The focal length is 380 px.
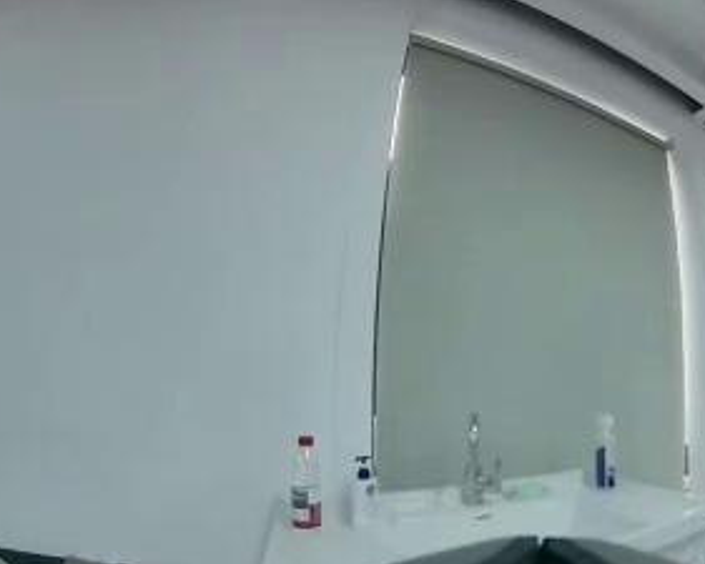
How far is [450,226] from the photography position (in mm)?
1329

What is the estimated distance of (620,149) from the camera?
5.176 feet

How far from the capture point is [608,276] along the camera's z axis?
136.8cm

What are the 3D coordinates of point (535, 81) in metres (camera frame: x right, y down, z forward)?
(0.762, -0.986, 1.584)

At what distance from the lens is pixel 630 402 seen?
4.029 feet

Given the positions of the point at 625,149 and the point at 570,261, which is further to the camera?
the point at 625,149

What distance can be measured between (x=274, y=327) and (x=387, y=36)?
1084 mm

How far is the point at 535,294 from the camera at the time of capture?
129.8 centimetres

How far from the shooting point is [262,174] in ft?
3.750

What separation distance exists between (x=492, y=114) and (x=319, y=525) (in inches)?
61.72

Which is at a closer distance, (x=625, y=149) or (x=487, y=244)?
(x=487, y=244)

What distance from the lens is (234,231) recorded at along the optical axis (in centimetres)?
109.0

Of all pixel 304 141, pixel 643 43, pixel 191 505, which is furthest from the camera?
pixel 643 43

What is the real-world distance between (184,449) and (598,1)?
2.324 meters

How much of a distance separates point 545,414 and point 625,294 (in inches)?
27.55

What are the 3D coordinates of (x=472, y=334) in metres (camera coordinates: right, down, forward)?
(0.394, 0.174, 1.234)

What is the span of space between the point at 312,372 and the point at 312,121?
736 millimetres

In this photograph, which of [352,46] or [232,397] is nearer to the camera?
[232,397]

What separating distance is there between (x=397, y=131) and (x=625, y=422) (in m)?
1.494

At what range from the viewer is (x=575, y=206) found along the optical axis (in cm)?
143.1

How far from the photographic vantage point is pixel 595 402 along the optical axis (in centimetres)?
121.0

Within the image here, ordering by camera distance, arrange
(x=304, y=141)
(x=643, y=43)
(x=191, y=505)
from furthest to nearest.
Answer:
(x=643, y=43) → (x=304, y=141) → (x=191, y=505)

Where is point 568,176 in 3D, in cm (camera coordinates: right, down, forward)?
(88.9, -50.2, 146.9)
